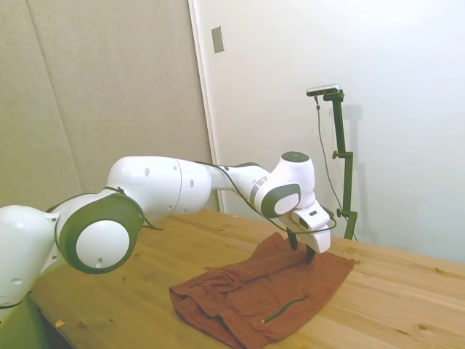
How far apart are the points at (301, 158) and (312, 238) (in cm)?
21.7
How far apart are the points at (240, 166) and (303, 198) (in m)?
0.178
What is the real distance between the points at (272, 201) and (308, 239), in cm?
19.8
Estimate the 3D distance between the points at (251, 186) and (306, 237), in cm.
21.9
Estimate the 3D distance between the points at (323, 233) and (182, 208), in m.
0.383
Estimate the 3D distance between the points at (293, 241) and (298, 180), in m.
0.277
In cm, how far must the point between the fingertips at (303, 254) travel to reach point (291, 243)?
4.6
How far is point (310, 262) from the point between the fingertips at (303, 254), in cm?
4.6
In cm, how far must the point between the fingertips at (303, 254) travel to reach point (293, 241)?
4.8
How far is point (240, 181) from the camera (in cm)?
71.5
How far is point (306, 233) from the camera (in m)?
0.753
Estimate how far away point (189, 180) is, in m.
0.503
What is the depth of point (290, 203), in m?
0.657
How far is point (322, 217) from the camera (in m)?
0.706
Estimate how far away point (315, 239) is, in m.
0.708
